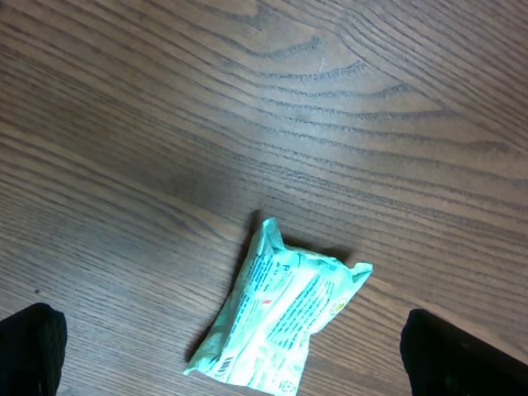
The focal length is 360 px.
### How far is the teal foil packet in front of your fingers, counting only the gripper's forward direction? Answer in mm. Return JSON.
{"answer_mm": 98}

### Relative to my gripper, is the teal foil packet on the left or the right? Return JSON.
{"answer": "right"}

